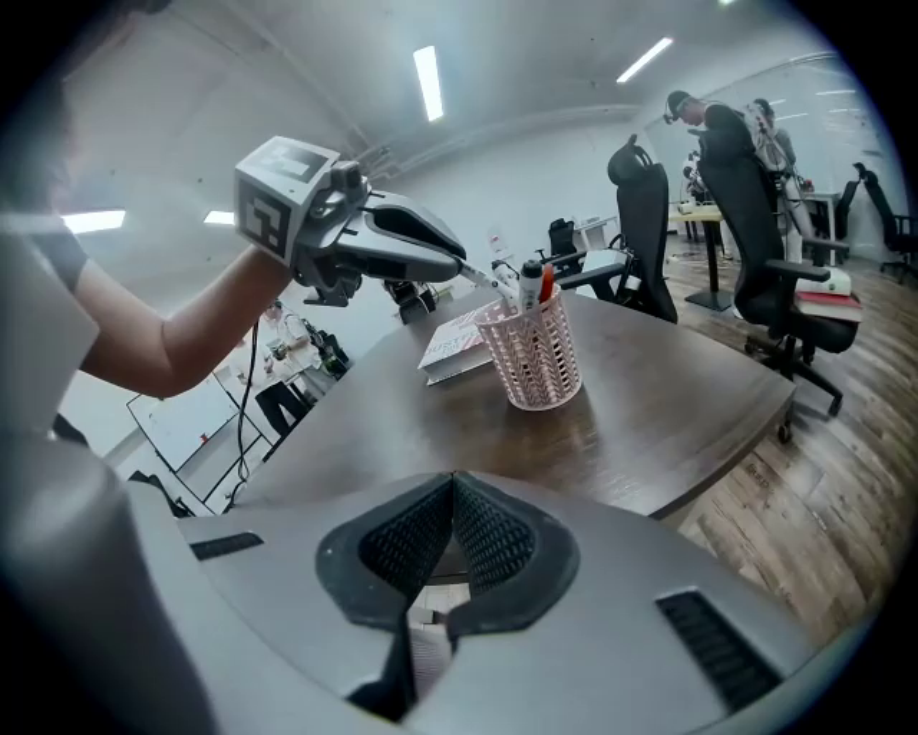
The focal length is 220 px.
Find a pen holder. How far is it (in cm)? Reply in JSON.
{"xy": [531, 345], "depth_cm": 17.9}
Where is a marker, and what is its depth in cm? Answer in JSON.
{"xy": [531, 276], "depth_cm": 14.4}
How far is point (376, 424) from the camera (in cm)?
34.3
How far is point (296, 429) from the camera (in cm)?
51.1
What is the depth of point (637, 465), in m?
0.116
